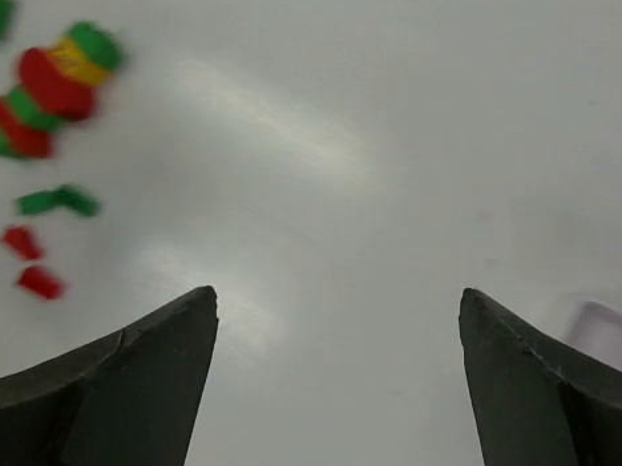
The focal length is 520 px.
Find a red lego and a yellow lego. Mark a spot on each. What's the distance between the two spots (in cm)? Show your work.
Red lego: at (35, 278), depth ≈ 44.4 cm
Yellow lego: at (68, 57), depth ≈ 42.7 cm
Offset in the image plane ≈ 18.7 cm
Depth offset = 44.4 - 42.7 = 1.7 cm
Distance = sqrt(offset in the image plane^2 + depth offset^2) = sqrt(18.7^2 + 1.7^2) = 18.8 cm
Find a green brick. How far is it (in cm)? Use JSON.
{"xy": [29, 114], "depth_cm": 43.1}
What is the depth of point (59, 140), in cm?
46.1
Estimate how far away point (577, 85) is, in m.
0.387
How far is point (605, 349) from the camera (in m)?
0.314
